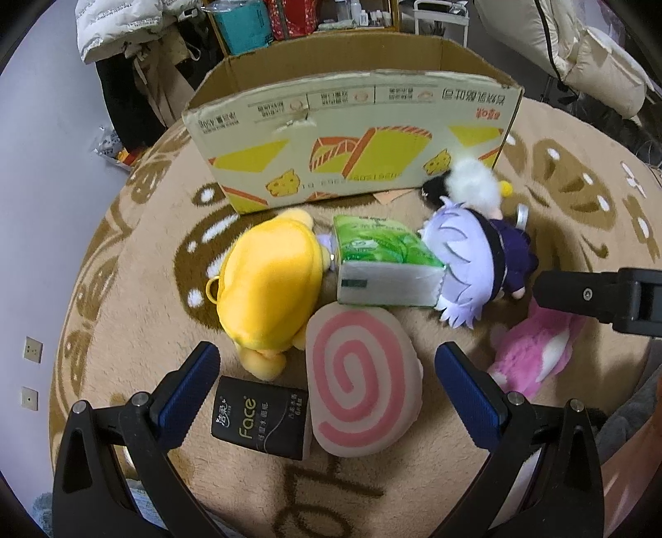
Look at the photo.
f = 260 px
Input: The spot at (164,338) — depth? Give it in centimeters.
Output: 18.1
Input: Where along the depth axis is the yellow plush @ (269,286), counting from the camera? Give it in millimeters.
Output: 143
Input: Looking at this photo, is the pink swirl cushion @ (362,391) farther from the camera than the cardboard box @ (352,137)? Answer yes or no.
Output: No.
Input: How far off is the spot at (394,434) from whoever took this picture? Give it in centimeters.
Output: 9.2
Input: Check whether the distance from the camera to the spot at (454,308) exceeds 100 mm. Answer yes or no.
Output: Yes.
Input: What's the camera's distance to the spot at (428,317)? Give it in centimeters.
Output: 16.5
